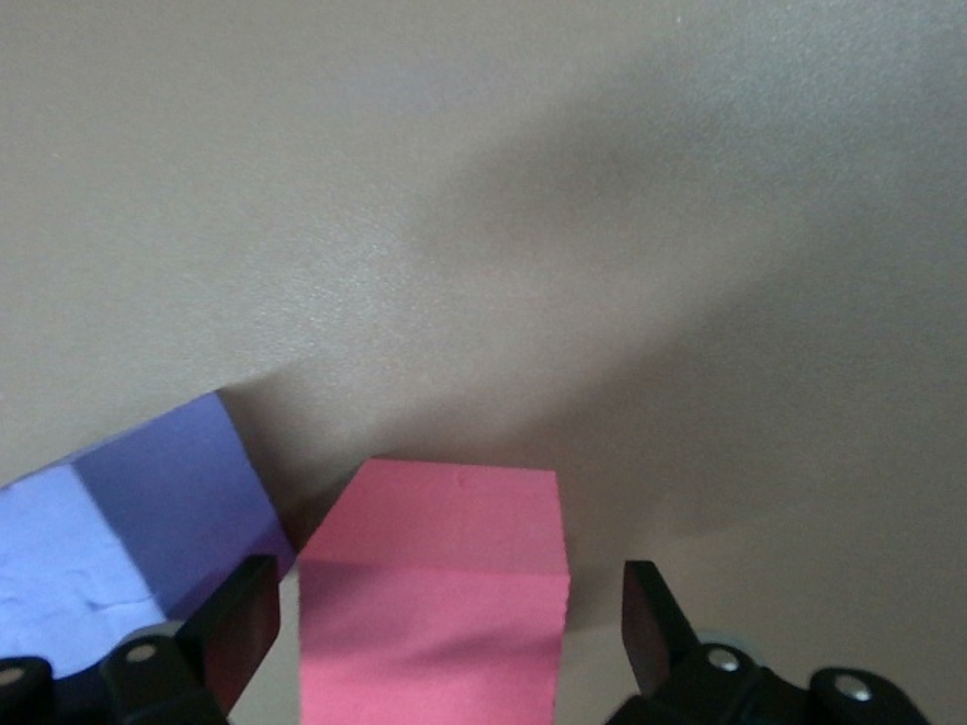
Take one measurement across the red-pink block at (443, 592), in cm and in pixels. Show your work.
Actual size ≈ 5.8 cm
Edges: (301, 592), (567, 592)
Size in pixels = 567 - 301 = 266 px
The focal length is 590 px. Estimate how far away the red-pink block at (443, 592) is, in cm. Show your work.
Depth = focal length * actual size / size in pixels = 590 * 5.8 / 266 = 12.9 cm
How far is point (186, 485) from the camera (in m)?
0.157
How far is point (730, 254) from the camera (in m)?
0.165
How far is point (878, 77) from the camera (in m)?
0.154
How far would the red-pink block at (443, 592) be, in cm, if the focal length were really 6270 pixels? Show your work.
Depth = focal length * actual size / size in pixels = 6270 * 5.8 / 266 = 136.7 cm
